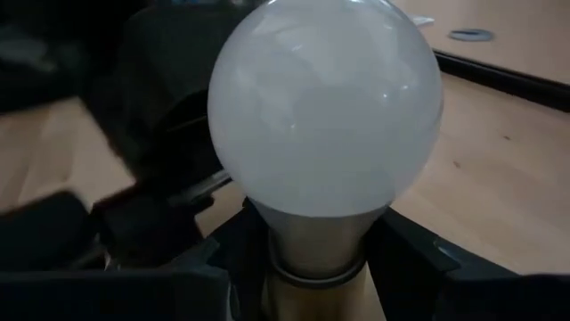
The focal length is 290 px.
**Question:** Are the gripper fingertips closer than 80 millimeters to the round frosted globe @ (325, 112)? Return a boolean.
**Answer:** true

